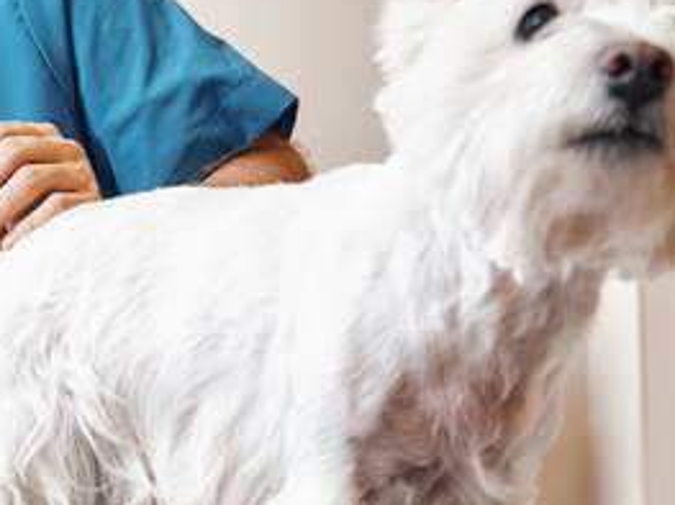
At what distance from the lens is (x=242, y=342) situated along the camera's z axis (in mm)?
926

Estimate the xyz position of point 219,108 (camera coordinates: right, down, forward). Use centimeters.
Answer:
(-13, -15, 147)

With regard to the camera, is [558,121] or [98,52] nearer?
[558,121]

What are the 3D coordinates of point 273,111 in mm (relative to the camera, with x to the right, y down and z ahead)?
(-69, -149, 1473)

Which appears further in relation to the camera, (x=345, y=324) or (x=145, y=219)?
(x=145, y=219)

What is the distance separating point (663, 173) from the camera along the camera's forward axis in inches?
28.7

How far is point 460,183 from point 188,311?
269 millimetres

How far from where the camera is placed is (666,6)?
76 cm

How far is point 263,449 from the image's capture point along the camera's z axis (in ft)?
3.00

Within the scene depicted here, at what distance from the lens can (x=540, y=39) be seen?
747 mm

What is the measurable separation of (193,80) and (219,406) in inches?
24.0

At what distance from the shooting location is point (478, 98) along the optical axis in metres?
0.75

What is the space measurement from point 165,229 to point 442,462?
27 cm

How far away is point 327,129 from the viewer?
157 inches

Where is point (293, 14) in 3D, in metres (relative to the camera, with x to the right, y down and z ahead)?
(-0.13, -0.69, 4.03)

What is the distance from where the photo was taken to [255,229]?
0.95 metres

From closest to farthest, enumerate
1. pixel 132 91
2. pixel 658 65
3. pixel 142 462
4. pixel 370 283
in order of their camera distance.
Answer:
pixel 658 65
pixel 370 283
pixel 142 462
pixel 132 91

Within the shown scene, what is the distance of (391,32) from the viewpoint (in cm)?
81

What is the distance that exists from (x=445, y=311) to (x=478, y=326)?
0.07ft

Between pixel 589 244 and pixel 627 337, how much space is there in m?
3.00

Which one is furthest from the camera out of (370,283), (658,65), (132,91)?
(132,91)

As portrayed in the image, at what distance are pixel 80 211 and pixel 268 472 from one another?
275 millimetres

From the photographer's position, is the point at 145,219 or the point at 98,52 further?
the point at 98,52
